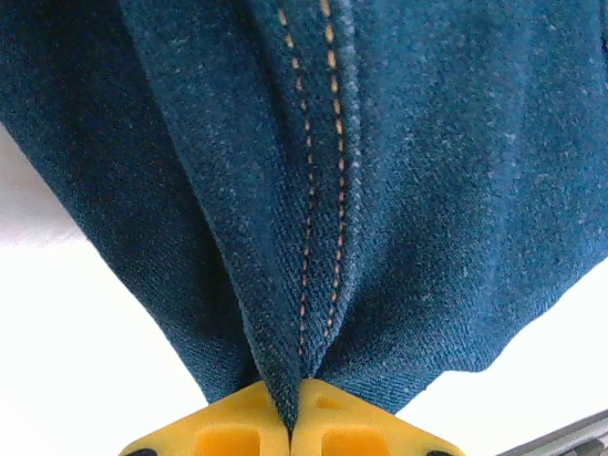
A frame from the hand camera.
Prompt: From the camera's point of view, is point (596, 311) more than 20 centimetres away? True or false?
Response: True.

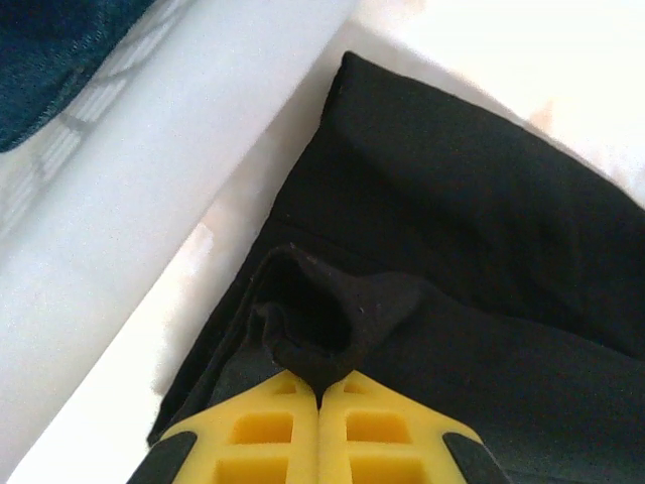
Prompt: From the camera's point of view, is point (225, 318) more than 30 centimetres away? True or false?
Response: False.

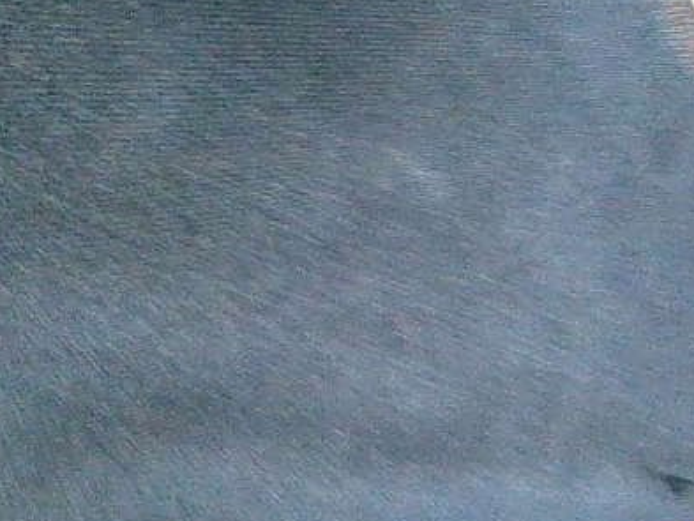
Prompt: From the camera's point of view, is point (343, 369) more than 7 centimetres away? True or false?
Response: True.

